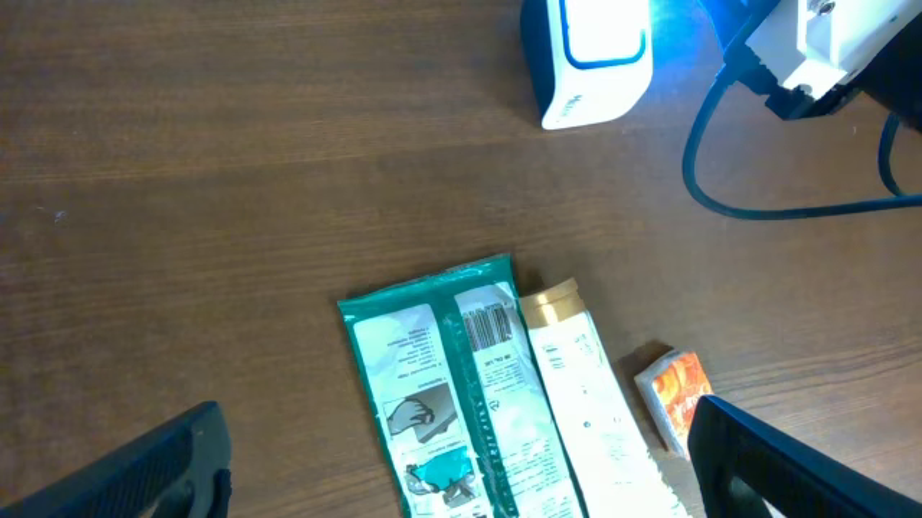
In the real world, how wide is the barcode?
The barcode is approximately 0.035 metres in width.
The barcode at 487,325 is how far from the pale green packet at 476,455?
Measured in 3D, the distance from the pale green packet at 476,455 to the barcode at 487,325 is 0.097 metres.
What's the depth of the barcode in this frame?
The range from the camera to the barcode is 0.372 metres.
